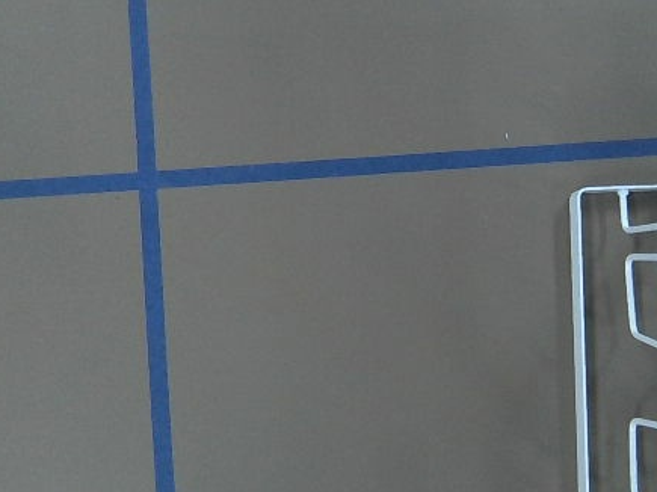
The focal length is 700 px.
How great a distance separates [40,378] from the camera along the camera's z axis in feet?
1.306

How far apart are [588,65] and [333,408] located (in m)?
0.242

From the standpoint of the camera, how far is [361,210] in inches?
15.51

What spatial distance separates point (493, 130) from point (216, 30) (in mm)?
167

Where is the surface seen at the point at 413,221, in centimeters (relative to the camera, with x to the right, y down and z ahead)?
(4.8, -1.4, 39.2)

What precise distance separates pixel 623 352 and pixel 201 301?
237 mm

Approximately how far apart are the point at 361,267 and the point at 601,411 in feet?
0.512

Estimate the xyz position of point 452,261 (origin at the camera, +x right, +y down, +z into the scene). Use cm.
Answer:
(7.0, 0.9, 39.0)

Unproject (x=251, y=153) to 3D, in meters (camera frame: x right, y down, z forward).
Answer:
(-0.043, -0.052, 0.398)

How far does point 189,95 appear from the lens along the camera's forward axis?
15.79 inches

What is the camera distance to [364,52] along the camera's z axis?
39.7 centimetres

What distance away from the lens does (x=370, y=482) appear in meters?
0.387

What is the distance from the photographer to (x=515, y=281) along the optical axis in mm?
388

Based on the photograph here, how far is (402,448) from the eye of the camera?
1.270ft

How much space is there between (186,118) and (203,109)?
11 millimetres

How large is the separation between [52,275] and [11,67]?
12.0cm

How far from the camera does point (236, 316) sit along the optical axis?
395 mm

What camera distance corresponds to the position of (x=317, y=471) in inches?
15.31
